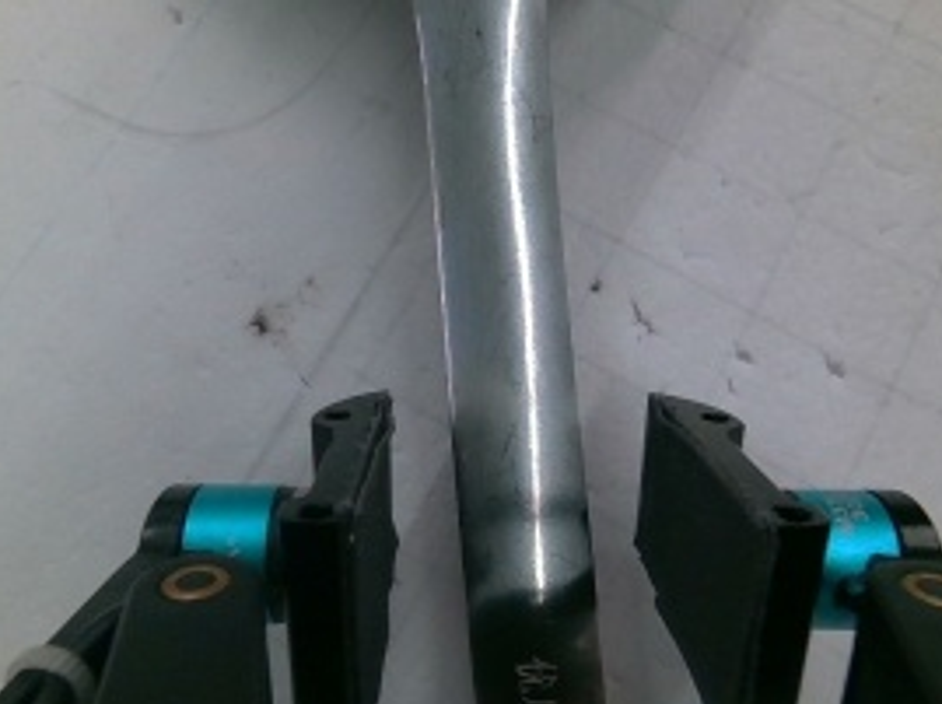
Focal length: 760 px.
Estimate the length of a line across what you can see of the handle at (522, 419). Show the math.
Actual size ≈ 1.4 cm
Endpoints: (454, 425), (576, 415)
Size in the image = √((576 - 454)² + (425 - 415)²) = 122 px
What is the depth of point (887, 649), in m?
0.063
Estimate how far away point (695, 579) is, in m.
0.082
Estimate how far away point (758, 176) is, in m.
0.123
